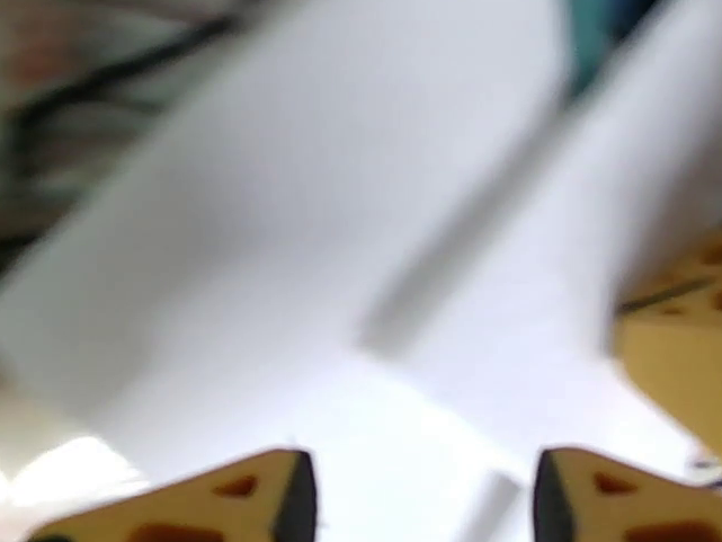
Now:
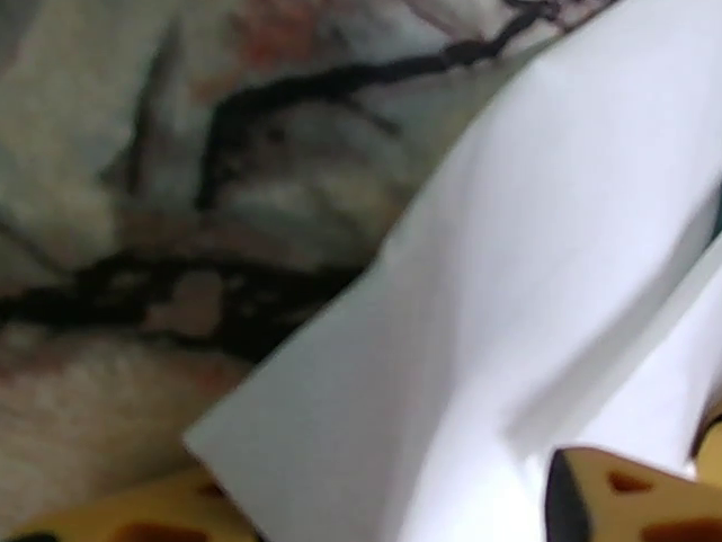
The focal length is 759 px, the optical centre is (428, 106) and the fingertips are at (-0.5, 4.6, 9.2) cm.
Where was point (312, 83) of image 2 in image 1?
[75, 89]
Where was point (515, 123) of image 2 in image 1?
[266, 78]
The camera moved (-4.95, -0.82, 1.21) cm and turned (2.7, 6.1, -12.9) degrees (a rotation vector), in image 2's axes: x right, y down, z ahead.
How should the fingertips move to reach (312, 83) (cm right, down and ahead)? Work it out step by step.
Same point in image 1: (75, 89)
Lens distortion: too large to triangulate
Depth ≈ 8.7 cm
Right of the camera = (x − centre x) × depth ÷ focal length = (312 − 428) × 8.7 ÷ 759 = -1.3 cm
Down from the camera = (y − centre y) × depth ÷ focal length = (83 − 106) × 8.7 ÷ 759 = -0.3 cm
From the fingertips = (right, down, depth) − fingertips = (-1.3, -0.3, 8.7) − (-0.5, 4.6, 9.2) = (-0.8, -4.9, -0.5) cm
Is that point where the fingertips would close? no
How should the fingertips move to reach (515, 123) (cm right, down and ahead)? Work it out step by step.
Same point in image 1: (266, 78)
Lens distortion: small
Corrected for the turn = (266, 78) rotated by (-2.7, -6.1, 12.9) degrees = (187, 68)
Parallax in x = 187 − 515 = -328 px
Pixels from centre = 187 − 428 = -241 px
Depth = (focal length × move right − pixels from centre × move ahead) ÷ parallax = (759 × (-4.95) − (-241) × 1.21) ÷ (-328) = (-3757.05 − (-291.61)) ÷ (-328) = -3465.44 ÷ (-328) = 10.6 cm
Right of the camera = (x − centre x) × depth ÷ focal length = (515 − 428) × 10.6 ÷ 759 = 1.2 cm
Down from the camera = (y − centre y) × depth ÷ focal length = (123 − 106) × 10.6 ÷ 759 = 0.2 cm
From the fingertips = (right, down, depth) − fingertips = (1.2, 0.2, 10.6) − (-0.5, 4.6, 9.2) = (1.7, -4.4, 1.4) cm
Is that point where the fingertips would close? no
